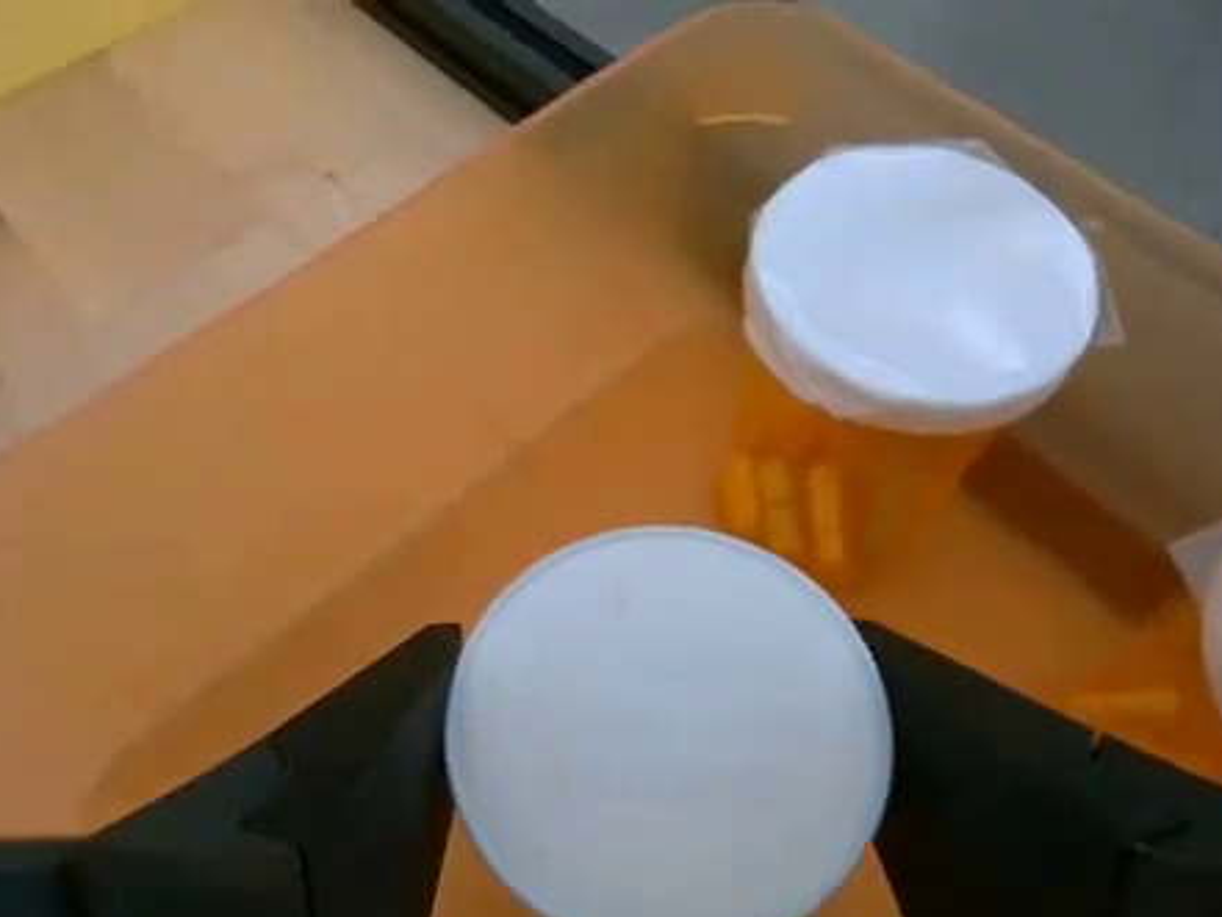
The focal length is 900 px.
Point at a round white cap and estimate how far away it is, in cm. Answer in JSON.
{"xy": [669, 746], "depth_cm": 8.9}
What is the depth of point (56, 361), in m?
0.20
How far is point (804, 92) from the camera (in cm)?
14.7
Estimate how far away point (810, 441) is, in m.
0.14
